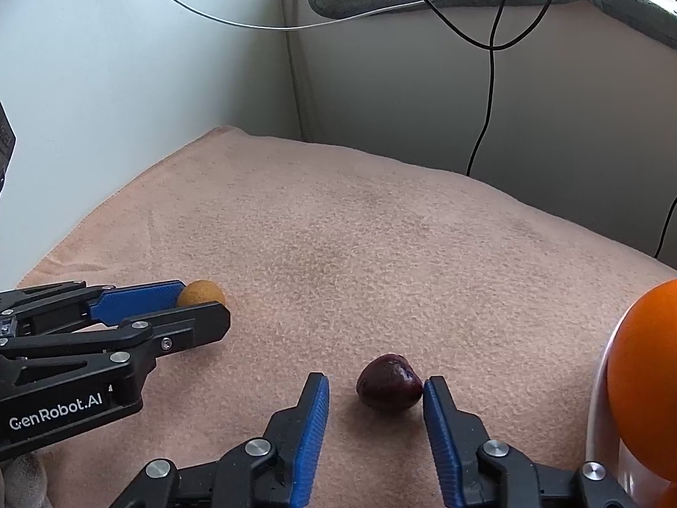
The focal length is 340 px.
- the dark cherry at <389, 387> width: 2 cm
